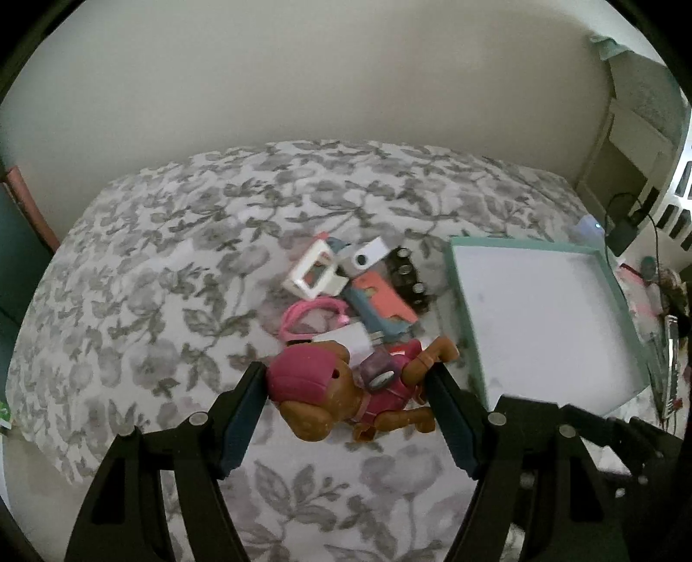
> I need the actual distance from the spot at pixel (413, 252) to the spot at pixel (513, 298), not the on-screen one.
13.3 centimetres.
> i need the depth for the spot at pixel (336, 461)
19.1 centimetres.
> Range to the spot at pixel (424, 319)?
26.0 centimetres.
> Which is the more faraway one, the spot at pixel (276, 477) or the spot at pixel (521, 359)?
The spot at pixel (521, 359).
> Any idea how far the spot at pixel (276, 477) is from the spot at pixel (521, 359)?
26.0 centimetres.
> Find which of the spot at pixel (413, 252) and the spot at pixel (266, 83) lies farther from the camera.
The spot at pixel (266, 83).
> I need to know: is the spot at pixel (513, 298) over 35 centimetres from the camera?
Nope.
